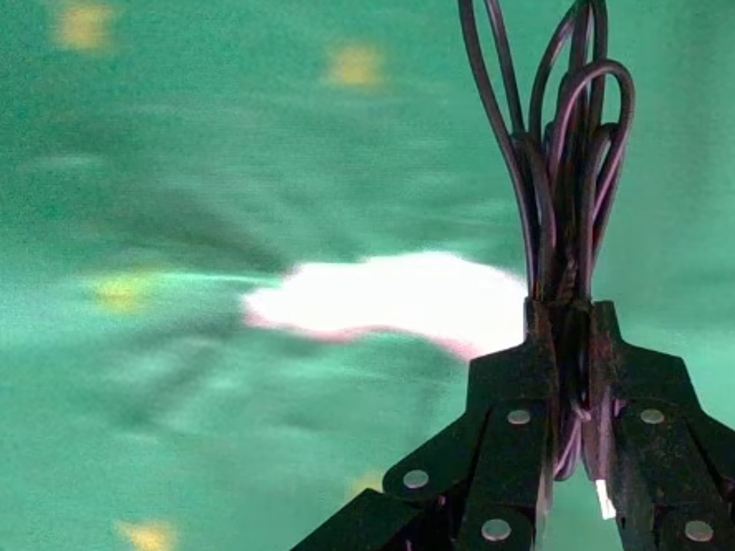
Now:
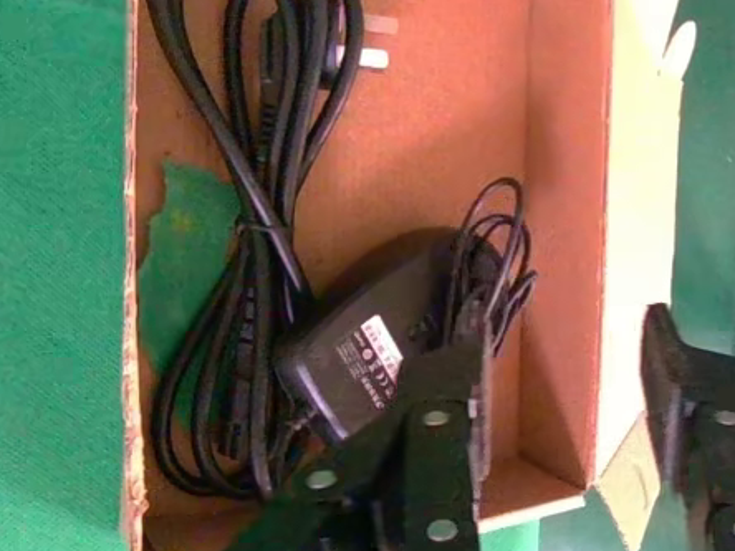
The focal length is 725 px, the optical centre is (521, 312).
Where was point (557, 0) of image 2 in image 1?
out of view
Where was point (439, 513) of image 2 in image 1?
on the gripper
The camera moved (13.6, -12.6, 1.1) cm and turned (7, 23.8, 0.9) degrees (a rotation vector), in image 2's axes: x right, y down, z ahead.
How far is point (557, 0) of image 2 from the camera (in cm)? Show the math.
Same point in image 1: out of view, so can't triangulate
Estimated depth: about 33.5 cm
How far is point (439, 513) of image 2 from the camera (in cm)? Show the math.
Same point in image 1: it moves with the camera, so can't triangulate
Estimated depth: about 9.4 cm
